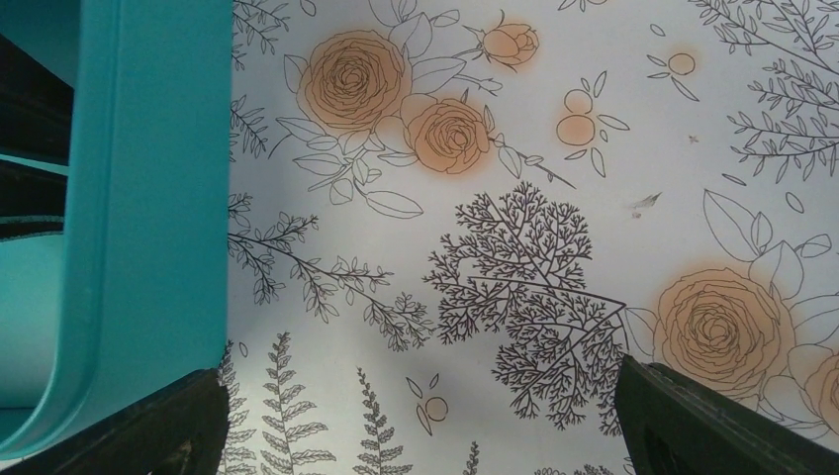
**Question:** how far to strafe and how far to raise or lower to aim at the teal tray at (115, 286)
**Answer:** left 7.6 cm and up 1.9 cm

